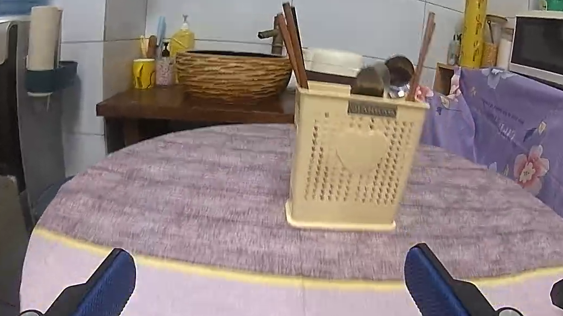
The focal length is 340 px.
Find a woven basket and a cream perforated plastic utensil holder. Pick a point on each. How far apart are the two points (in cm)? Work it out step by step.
Woven basket: pixel (207, 73), depth: about 92.7 cm
Cream perforated plastic utensil holder: pixel (356, 145), depth: about 33.8 cm
Offset across the image: about 34.5 cm
Depth offset = 92.7 - 33.8 = 58.9 cm
Distance = sqrt(offset across the image^2 + depth offset^2) = sqrt(34.5^2 + 58.9^2) = 68.3 cm
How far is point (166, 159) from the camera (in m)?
0.524
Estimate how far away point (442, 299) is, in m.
0.079
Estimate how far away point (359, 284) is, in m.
0.286
